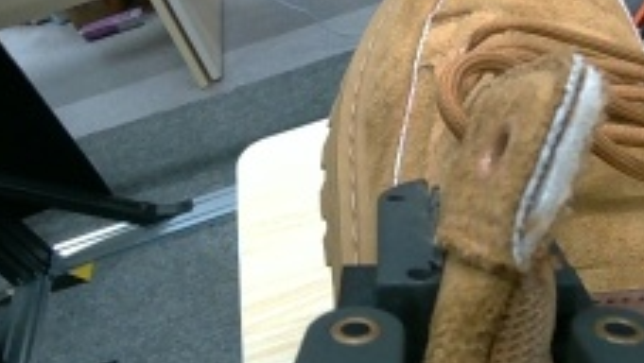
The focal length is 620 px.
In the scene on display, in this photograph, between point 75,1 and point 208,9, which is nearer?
point 75,1

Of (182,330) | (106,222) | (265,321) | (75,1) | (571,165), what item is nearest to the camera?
(571,165)

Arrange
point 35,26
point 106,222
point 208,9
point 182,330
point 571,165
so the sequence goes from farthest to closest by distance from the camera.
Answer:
point 35,26, point 208,9, point 106,222, point 182,330, point 571,165

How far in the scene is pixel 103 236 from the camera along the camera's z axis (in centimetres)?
149.0

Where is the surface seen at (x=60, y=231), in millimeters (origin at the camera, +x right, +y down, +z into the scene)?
(-612, 119, 1546)

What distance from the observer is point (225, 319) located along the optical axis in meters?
1.24

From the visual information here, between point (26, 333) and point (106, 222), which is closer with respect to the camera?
point (26, 333)

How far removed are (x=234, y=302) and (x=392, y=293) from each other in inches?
47.75

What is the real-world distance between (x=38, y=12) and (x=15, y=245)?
2.079 feet

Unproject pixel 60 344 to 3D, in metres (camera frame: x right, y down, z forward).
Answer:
(-0.527, 0.335, 1.327)

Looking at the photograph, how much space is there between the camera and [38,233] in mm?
1549

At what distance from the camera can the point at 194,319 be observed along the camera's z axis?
4.137 feet

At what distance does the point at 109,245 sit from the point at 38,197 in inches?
7.37

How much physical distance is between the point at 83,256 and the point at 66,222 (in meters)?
0.13

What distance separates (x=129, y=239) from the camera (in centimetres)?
146.3

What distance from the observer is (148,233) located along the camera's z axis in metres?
1.46

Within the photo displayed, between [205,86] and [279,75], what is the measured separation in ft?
0.76

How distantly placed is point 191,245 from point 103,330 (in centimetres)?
24.5

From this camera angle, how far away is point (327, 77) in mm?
1694

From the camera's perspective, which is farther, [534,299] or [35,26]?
[35,26]

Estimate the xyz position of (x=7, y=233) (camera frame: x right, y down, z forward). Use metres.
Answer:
(-0.665, 0.113, 1.403)

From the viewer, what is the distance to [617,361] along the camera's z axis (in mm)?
63

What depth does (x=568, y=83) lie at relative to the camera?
0.07 metres
